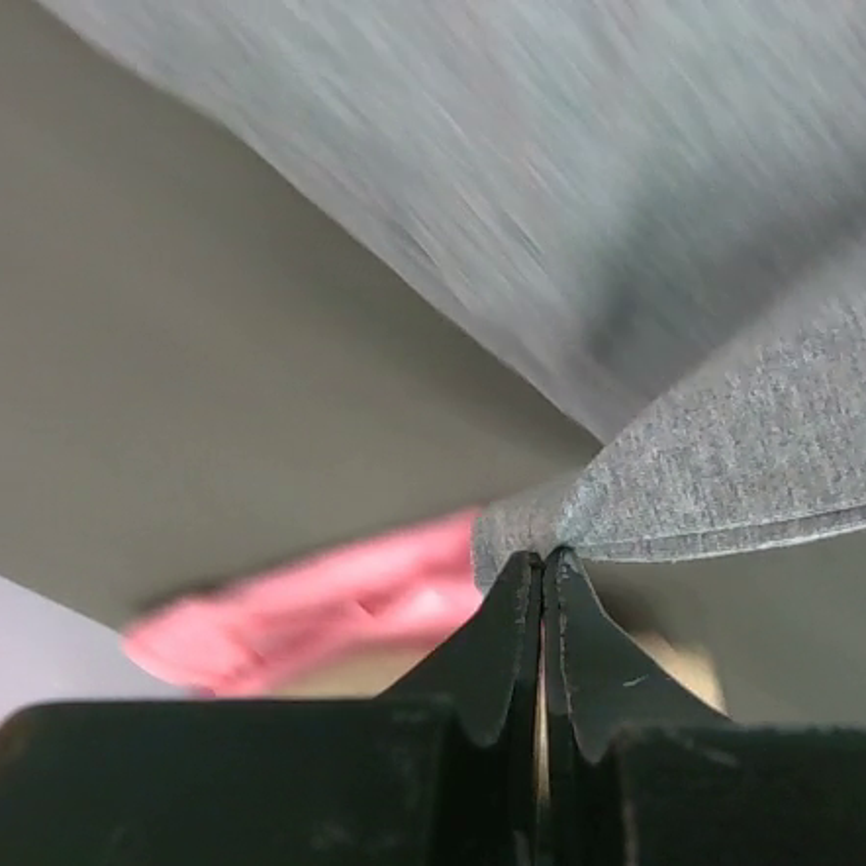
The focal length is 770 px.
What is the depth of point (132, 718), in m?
0.03
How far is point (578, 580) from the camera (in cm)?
12.5
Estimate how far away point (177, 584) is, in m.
0.31
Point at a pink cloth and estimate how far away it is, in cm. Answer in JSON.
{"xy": [400, 588], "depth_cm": 26.9}
